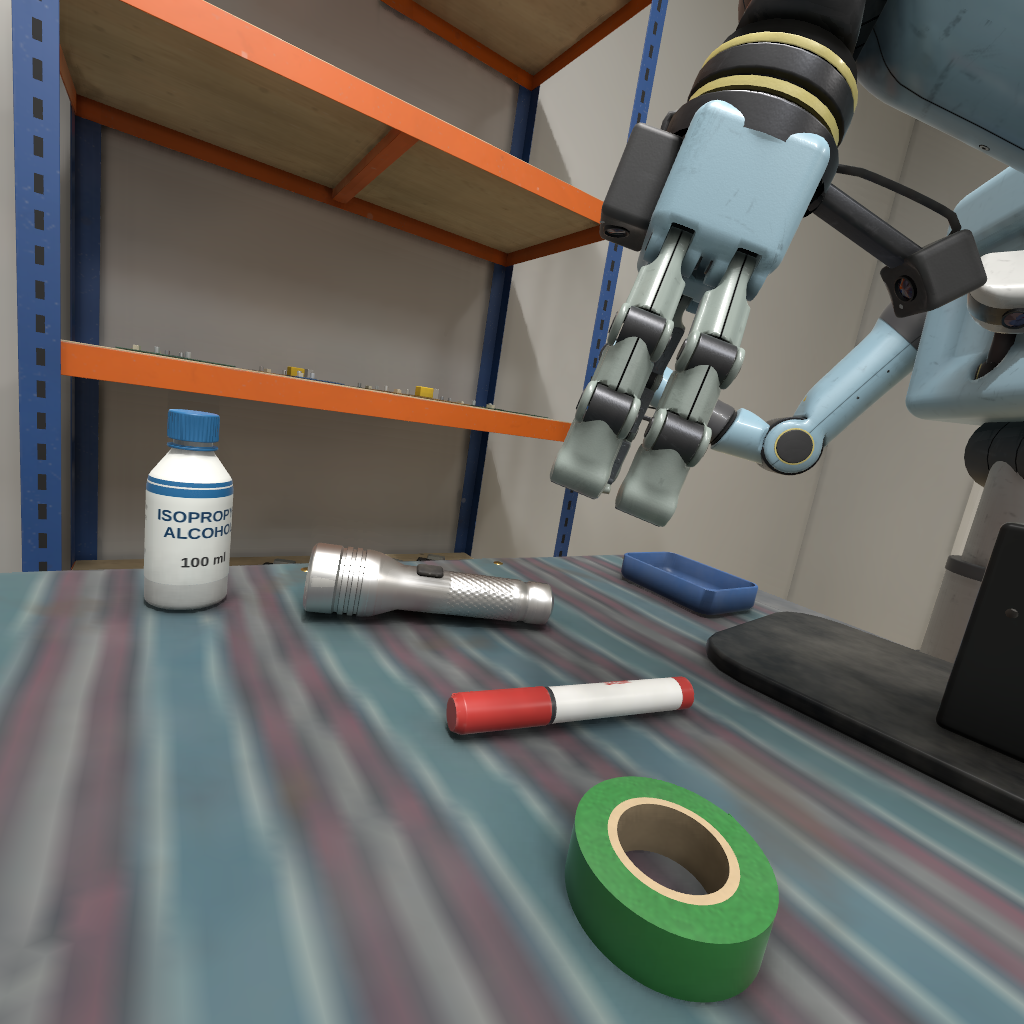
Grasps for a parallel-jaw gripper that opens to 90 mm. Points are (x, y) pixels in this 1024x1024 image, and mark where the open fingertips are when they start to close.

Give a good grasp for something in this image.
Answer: [[542, 824], [808, 961]]

